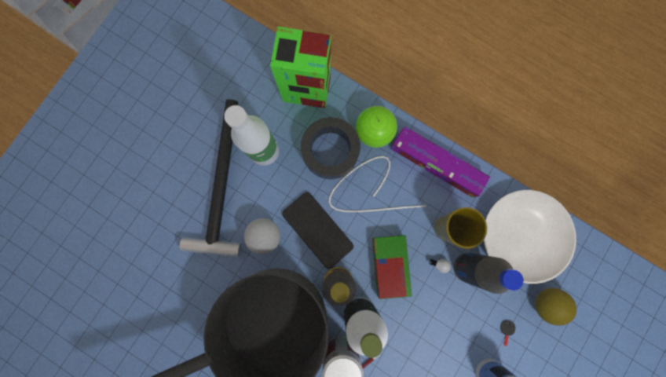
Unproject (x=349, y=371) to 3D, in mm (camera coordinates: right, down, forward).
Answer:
(25, 289, 588)

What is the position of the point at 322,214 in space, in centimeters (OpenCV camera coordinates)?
(-2.1, 5.0, 72.9)

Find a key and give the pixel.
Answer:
[507, 330]

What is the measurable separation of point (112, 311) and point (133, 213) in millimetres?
189

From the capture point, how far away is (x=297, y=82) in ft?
2.123

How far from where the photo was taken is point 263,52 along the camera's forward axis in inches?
30.43

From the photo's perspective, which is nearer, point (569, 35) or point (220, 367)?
point (220, 367)

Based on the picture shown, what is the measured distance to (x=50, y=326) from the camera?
0.709m

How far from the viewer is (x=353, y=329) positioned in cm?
56.4

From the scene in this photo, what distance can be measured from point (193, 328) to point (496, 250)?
0.600 meters

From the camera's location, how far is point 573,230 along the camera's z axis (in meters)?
0.700

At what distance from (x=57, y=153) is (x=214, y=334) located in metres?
0.484

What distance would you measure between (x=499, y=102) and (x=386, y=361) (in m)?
1.341

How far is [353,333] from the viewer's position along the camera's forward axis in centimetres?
55.9

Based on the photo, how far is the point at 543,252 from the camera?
726mm

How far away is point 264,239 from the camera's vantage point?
26.23 inches

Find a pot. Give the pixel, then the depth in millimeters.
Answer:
(263,329), 708 millimeters

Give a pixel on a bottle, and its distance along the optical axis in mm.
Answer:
[364, 327], 550 mm

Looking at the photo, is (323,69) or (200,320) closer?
(323,69)

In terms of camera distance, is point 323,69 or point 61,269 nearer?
point 323,69
